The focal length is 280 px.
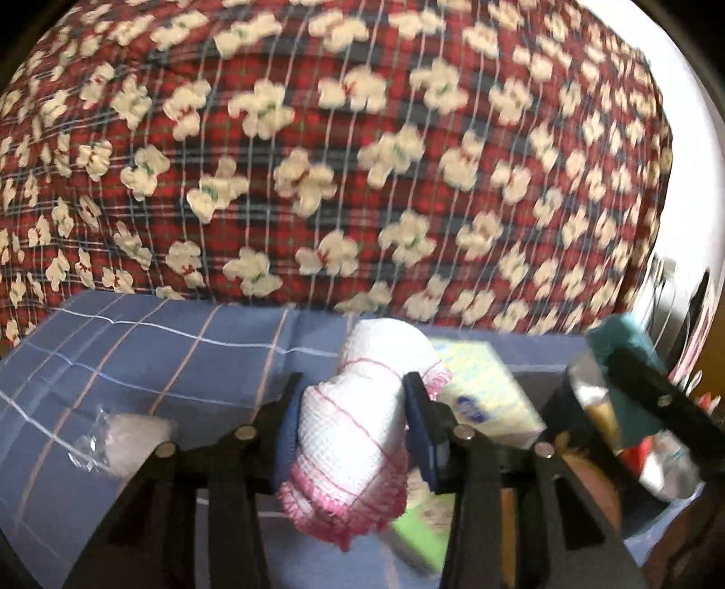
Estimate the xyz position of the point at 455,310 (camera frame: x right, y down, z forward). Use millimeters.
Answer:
(161, 1, 423)

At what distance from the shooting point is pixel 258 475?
0.06 meters

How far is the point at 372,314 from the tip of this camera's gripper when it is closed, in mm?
271

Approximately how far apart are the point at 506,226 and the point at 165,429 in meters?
0.47

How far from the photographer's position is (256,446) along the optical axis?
7.5 cm

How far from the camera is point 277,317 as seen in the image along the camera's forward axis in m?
0.35

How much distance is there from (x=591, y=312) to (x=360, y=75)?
0.67 m

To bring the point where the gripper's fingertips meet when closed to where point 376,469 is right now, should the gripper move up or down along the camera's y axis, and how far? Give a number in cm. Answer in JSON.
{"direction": "down", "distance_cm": 2.4}

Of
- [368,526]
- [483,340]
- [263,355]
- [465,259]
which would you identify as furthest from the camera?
[483,340]

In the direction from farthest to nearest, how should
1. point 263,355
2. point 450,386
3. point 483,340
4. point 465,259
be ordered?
point 483,340, point 465,259, point 263,355, point 450,386

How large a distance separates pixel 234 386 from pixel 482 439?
218 millimetres

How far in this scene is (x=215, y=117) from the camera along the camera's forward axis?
22.4 cm

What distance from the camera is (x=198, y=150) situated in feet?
0.79

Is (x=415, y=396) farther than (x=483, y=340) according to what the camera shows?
No

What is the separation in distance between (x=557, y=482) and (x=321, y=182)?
320mm

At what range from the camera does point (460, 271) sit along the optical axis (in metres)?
0.38

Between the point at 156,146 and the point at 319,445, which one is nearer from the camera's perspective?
the point at 319,445

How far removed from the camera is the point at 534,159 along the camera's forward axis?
304 mm

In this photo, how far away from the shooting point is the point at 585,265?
1.359 ft

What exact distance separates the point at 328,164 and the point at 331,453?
285 mm

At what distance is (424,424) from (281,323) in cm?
28.3

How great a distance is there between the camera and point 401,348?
0.412ft

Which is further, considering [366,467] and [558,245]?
[558,245]

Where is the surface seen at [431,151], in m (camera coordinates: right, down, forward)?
(0.092, -0.190, 0.283)

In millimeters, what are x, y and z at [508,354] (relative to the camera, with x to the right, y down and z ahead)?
(240, 70, 383)

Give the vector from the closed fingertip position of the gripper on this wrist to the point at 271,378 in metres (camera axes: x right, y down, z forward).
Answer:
(-0.079, 0.031, 0.119)

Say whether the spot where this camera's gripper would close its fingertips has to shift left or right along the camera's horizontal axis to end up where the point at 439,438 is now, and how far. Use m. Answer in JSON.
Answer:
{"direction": "right", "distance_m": 0.026}
